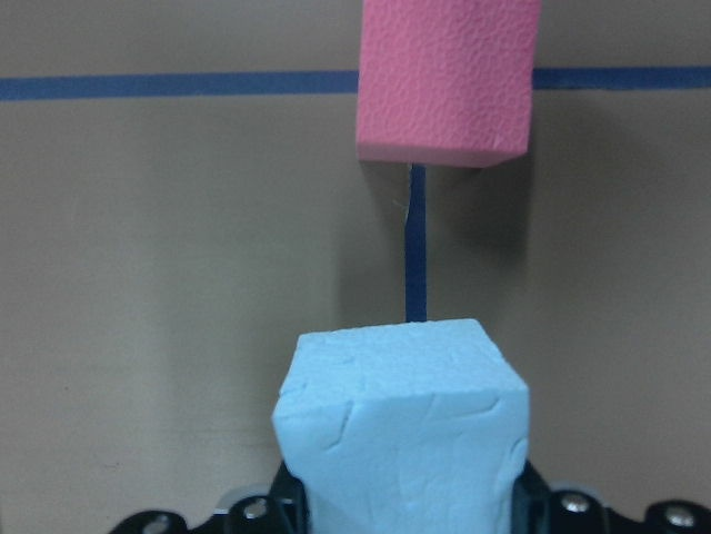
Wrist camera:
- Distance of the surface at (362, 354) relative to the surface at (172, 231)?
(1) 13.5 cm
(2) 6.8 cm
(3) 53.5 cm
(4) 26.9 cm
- 1
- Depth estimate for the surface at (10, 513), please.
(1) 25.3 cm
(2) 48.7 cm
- 1
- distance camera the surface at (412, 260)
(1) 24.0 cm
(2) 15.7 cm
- 1
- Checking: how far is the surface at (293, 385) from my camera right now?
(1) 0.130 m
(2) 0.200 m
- 1
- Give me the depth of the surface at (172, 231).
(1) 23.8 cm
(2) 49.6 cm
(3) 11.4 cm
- 1
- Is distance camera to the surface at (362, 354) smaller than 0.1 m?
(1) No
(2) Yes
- 1
